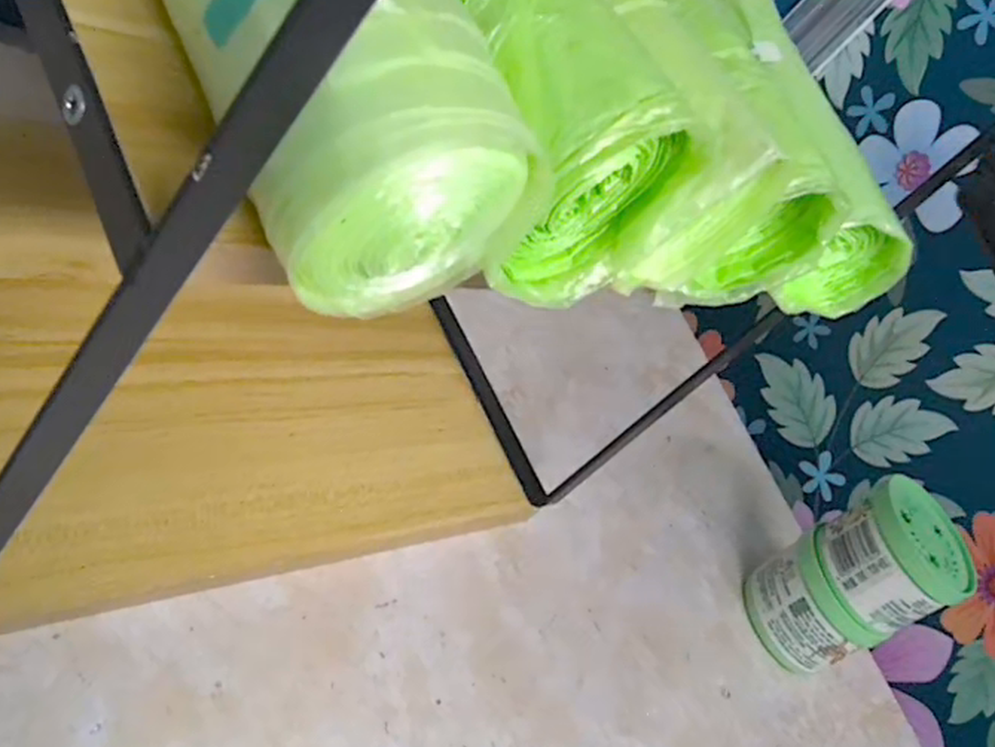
Hey, how wide's the small green-lidded jar located at (861,570), in cm?
I'd estimate 7.8 centimeters.
depth of the small green-lidded jar located at (861,570)
(in cm)
It's about 52.9 centimeters away.
